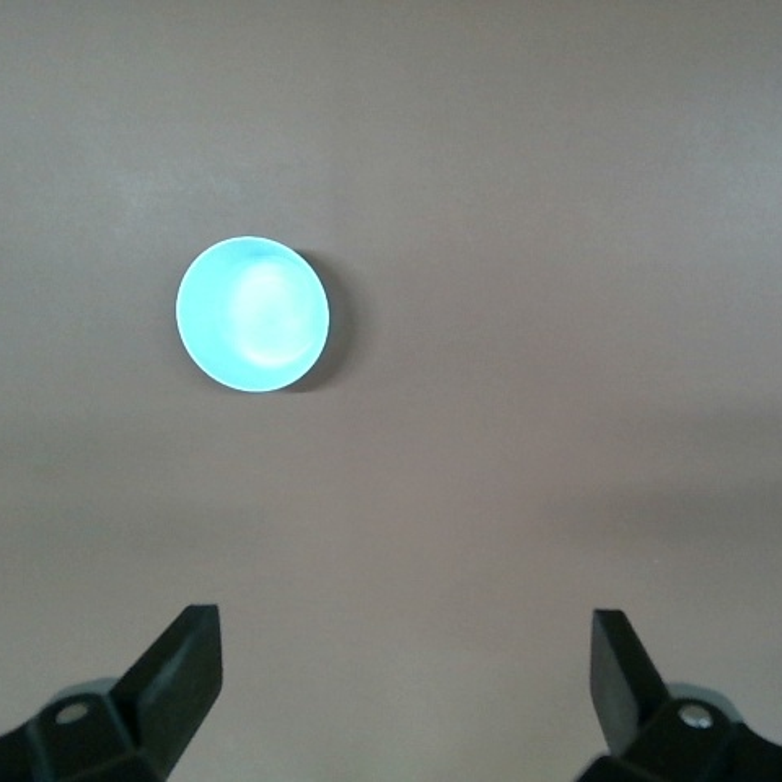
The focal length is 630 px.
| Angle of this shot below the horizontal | 78° |
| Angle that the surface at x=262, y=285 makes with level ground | 3° |
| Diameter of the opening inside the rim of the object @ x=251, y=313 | 10.8 cm |
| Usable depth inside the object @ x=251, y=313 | 3.9 cm |
